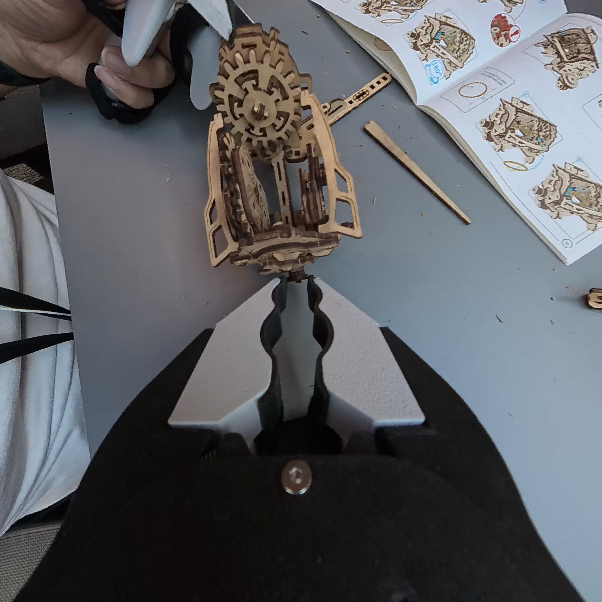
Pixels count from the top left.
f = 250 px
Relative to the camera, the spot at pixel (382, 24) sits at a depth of eight inches.
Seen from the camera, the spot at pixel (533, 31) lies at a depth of eight inches.
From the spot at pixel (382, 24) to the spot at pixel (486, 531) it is eleven inches.
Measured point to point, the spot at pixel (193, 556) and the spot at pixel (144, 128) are eleven inches apart.
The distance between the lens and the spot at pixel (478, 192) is seven inches.
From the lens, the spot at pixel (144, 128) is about eight inches away.
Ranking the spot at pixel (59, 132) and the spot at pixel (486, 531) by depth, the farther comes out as the spot at pixel (59, 132).
